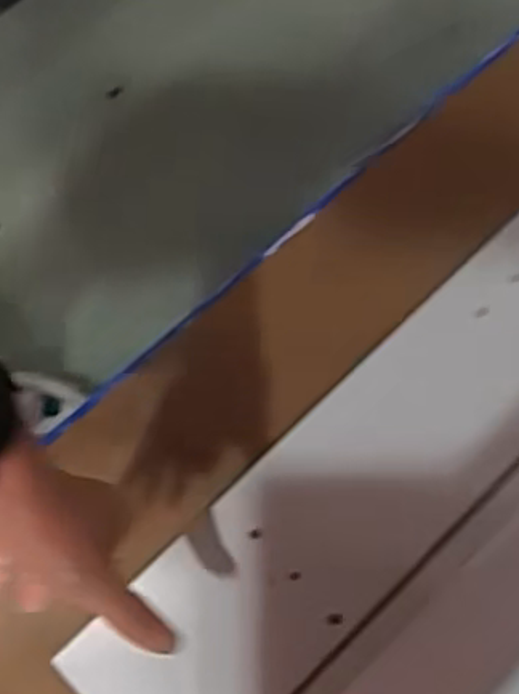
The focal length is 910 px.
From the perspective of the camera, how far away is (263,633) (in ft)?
1.656

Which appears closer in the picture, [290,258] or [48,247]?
[290,258]

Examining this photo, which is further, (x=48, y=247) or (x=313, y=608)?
(x=48, y=247)

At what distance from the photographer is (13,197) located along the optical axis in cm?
89.6

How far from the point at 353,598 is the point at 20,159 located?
0.607m

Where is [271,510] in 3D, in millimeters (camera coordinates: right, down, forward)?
(8, 92, 518)

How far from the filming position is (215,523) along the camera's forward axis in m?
0.522

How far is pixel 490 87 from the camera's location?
0.821 metres

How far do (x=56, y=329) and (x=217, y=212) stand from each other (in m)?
0.186

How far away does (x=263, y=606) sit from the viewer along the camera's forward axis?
0.508 meters

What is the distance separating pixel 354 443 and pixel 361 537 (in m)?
0.053

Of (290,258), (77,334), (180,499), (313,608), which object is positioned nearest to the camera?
(313,608)

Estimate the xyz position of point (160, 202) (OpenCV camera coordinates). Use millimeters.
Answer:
(-93, -139, 888)

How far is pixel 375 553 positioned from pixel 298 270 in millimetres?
282

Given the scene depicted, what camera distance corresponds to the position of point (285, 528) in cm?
51.5

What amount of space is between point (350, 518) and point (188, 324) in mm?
245

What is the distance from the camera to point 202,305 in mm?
694

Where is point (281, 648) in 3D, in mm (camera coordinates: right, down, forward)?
(13, 164, 500)

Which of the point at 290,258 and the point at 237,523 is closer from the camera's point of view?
the point at 237,523

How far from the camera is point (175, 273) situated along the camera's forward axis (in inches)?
33.15

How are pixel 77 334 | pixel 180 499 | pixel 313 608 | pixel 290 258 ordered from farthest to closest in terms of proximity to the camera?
pixel 77 334 → pixel 290 258 → pixel 180 499 → pixel 313 608

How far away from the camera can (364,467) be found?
0.516m

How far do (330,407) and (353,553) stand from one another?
0.083m
